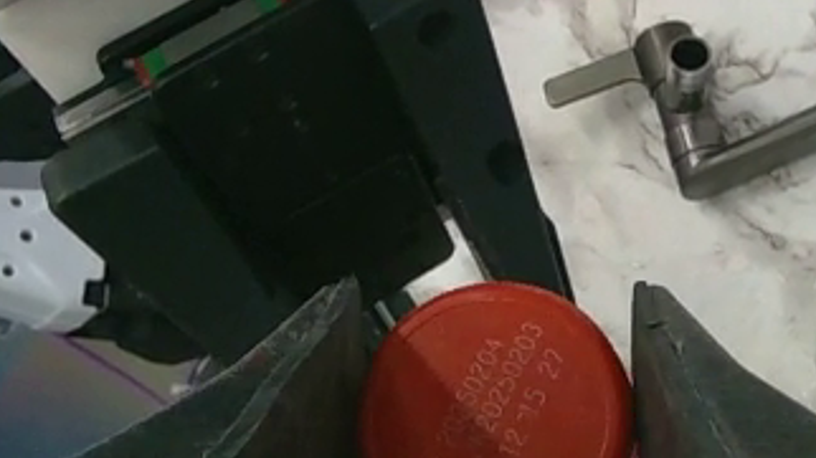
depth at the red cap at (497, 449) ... 5.2 inches
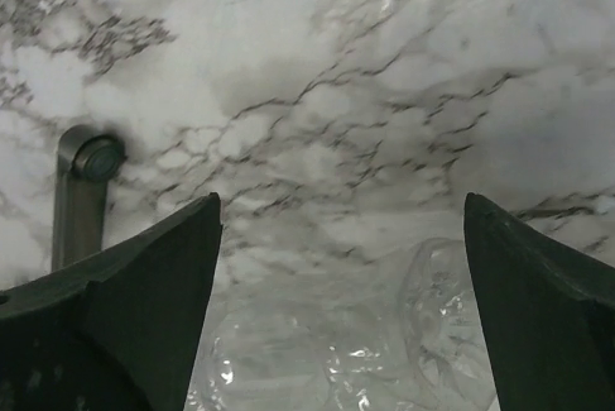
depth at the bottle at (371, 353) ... 8.8 inches
